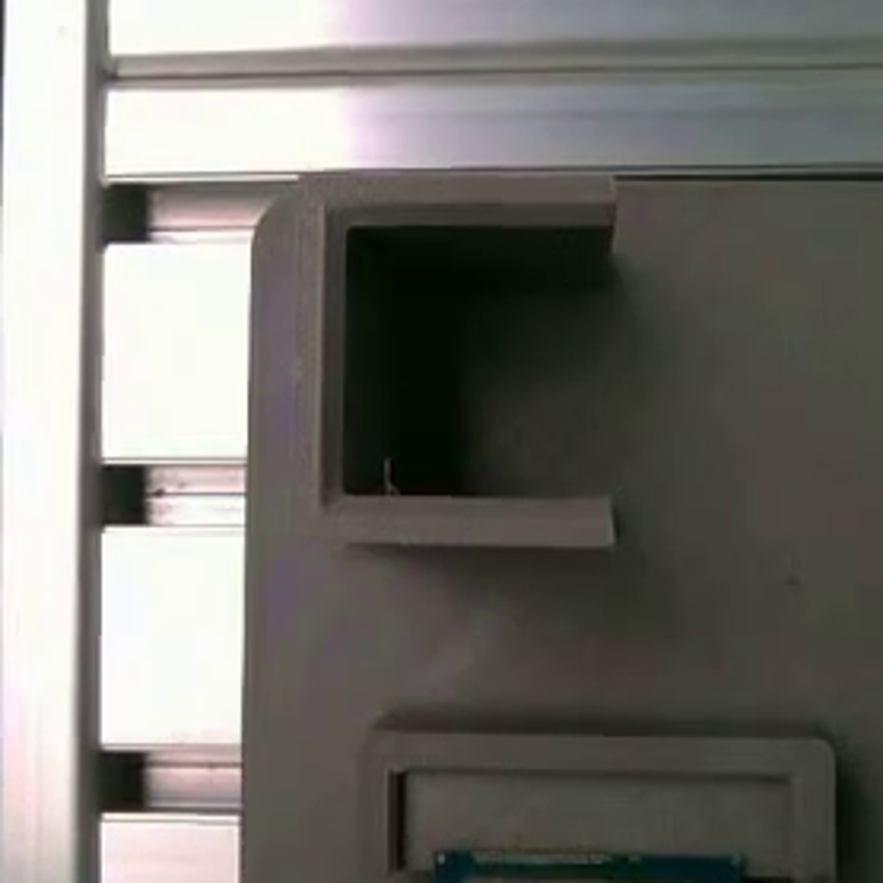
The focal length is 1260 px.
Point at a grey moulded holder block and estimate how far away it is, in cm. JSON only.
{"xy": [420, 258], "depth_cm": 15.0}
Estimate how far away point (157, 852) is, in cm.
17.7
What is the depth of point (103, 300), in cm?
18.0
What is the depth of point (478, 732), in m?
0.17
